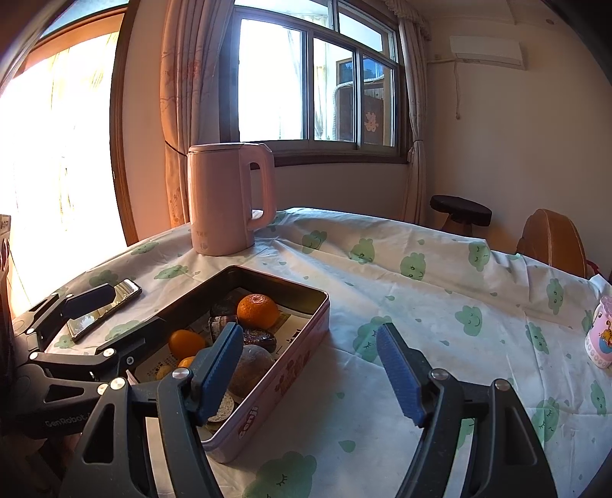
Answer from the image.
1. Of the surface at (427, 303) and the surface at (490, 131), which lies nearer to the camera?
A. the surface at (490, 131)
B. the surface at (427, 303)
B.
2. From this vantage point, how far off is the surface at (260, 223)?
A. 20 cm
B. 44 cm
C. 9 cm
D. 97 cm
B.
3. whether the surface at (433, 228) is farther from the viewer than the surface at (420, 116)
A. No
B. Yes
B.
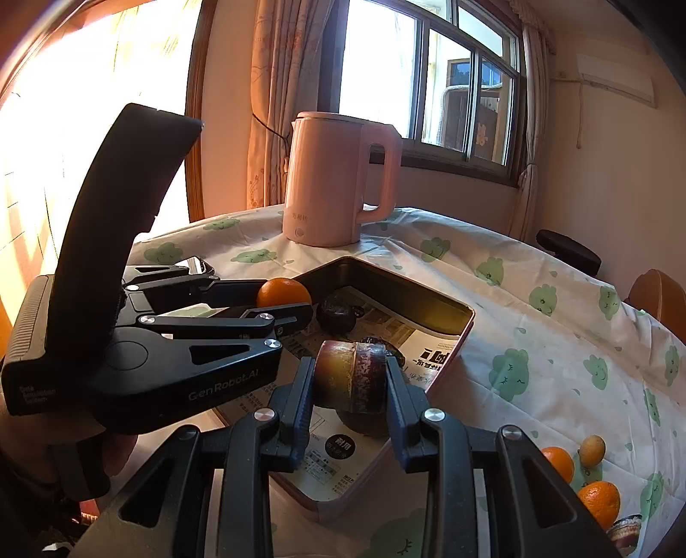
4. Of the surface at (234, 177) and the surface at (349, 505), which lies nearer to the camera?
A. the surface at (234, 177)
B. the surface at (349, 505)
B.
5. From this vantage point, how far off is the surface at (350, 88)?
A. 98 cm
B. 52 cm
A.
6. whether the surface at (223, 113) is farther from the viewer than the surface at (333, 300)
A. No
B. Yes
B.
